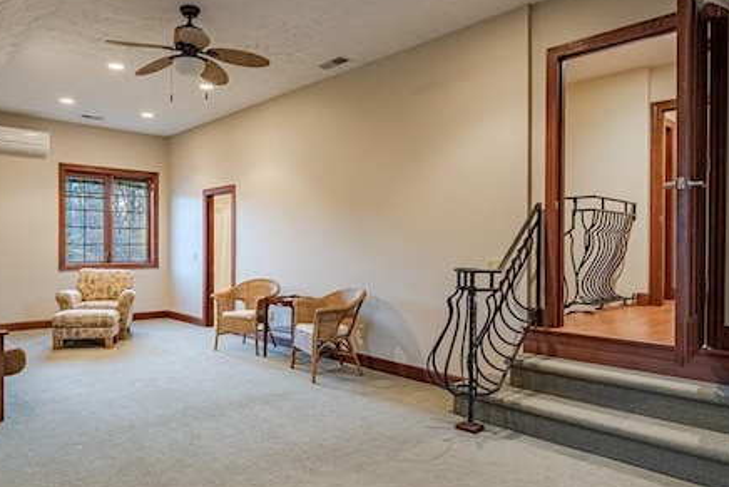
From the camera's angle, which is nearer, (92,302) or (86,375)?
(86,375)

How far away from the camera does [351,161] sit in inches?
234

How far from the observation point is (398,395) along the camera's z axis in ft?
15.3

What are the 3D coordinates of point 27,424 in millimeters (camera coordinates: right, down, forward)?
(-2435, 1308, 3541)

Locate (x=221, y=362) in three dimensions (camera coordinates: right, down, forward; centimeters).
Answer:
(-160, 132, 572)

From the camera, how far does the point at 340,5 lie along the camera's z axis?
433 cm

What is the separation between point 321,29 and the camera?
4.78m

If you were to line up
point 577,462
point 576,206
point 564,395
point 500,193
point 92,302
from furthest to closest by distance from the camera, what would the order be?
point 92,302, point 576,206, point 500,193, point 564,395, point 577,462

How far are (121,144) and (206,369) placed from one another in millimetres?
4903

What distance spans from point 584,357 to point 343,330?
221cm

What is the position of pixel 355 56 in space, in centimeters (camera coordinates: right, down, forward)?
(-12, -192, 553)

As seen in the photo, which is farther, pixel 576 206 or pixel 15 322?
pixel 15 322

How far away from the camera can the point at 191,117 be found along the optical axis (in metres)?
7.78

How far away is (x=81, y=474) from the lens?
2.81 m

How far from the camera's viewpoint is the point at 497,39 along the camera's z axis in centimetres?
472

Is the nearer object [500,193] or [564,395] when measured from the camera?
[564,395]

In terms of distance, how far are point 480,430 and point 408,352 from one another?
154 cm

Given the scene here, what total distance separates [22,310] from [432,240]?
20.1 feet

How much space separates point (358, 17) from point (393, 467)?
354 cm

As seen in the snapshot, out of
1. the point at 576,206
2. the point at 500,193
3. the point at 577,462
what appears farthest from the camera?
the point at 576,206

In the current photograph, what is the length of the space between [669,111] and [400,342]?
3.92 metres

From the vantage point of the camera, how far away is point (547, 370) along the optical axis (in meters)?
4.02

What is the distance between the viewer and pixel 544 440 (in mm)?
3685
